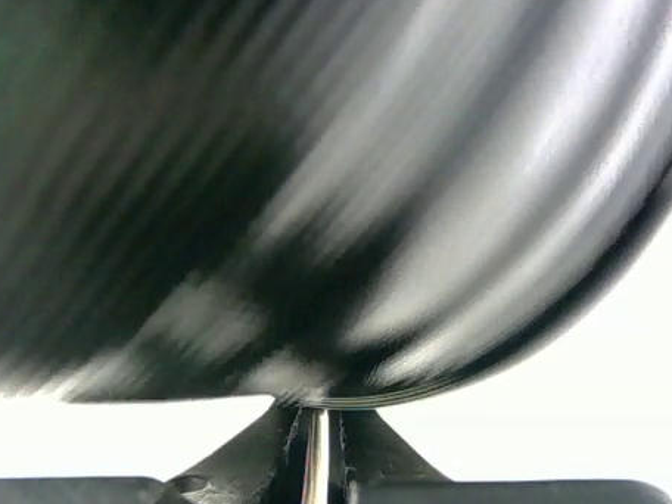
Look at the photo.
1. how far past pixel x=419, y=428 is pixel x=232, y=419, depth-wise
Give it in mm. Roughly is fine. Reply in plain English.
Pixel x=232, y=419 sits 52 mm further back.
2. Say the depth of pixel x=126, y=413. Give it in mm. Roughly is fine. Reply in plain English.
It's roughly 308 mm from the lens.
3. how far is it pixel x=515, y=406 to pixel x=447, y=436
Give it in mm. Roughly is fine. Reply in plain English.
Estimated: 28 mm.
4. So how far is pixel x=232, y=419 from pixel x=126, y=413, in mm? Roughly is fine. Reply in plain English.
It's about 76 mm.
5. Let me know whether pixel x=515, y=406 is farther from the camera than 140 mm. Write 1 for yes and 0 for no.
1
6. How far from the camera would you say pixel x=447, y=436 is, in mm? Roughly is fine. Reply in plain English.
Close to 210 mm.
